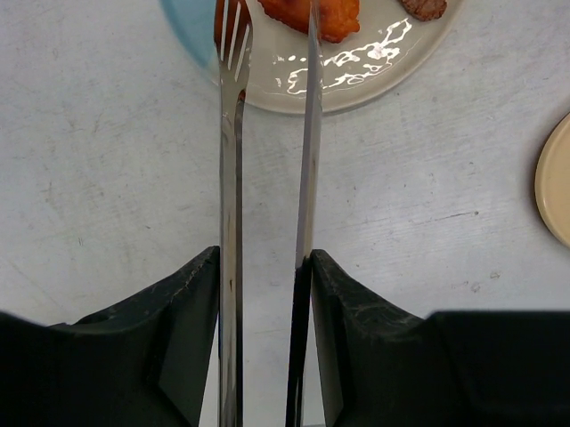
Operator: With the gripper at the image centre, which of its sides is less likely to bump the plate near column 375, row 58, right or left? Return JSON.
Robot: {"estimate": "left"}
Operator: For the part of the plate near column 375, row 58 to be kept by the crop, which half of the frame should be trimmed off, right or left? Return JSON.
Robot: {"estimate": "left"}
